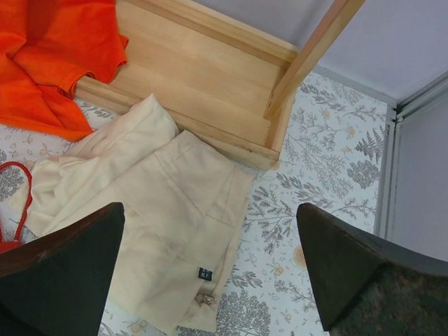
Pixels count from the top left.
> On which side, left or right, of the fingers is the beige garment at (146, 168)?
left
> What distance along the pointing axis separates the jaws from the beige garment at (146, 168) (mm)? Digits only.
167
